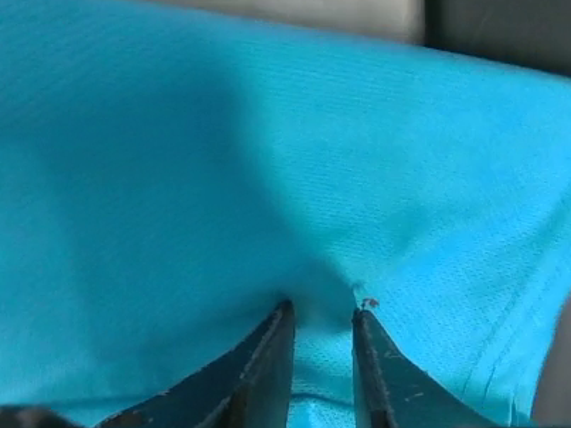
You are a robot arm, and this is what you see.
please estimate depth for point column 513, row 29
It's 13.7 cm away.

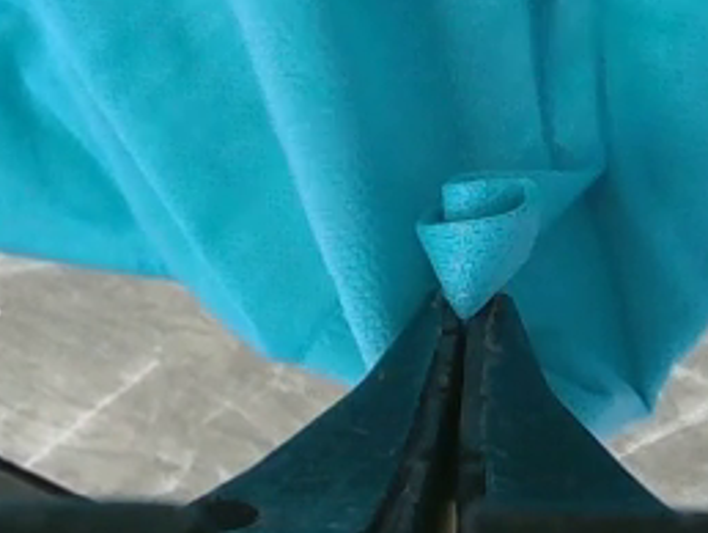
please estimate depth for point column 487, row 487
It's 8.2 cm away.

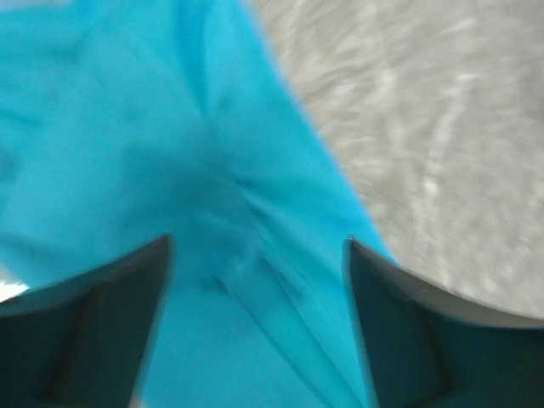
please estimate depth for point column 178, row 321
It's 22.2 cm away.

